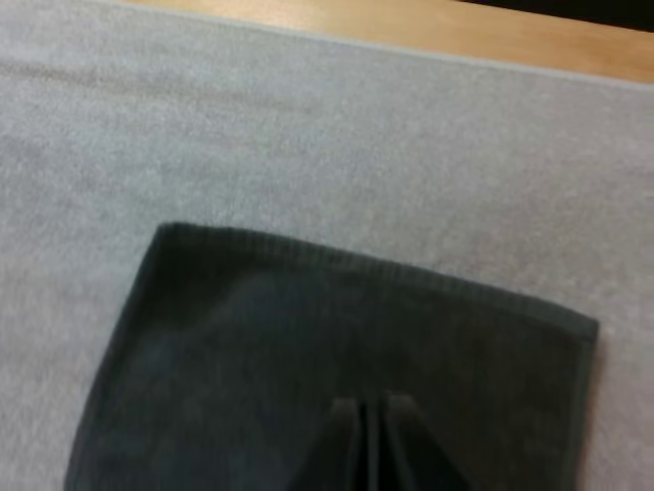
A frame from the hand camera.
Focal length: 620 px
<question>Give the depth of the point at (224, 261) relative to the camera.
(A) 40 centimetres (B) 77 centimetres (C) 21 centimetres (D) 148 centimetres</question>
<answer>(A)</answer>
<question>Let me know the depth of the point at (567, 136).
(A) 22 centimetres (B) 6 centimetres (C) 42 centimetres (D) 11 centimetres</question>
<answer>(C)</answer>
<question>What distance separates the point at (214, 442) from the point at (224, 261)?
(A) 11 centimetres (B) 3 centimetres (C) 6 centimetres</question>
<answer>(A)</answer>
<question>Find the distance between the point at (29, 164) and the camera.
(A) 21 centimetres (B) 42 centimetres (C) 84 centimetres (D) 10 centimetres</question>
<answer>(B)</answer>
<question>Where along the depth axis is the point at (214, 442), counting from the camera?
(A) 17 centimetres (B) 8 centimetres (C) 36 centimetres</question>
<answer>(C)</answer>
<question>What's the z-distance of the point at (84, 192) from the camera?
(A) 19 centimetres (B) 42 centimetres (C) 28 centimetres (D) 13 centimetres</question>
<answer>(B)</answer>
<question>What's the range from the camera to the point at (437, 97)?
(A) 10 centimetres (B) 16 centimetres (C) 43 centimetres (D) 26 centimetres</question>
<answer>(C)</answer>
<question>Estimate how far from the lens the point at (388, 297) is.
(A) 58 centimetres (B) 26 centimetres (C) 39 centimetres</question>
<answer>(C)</answer>
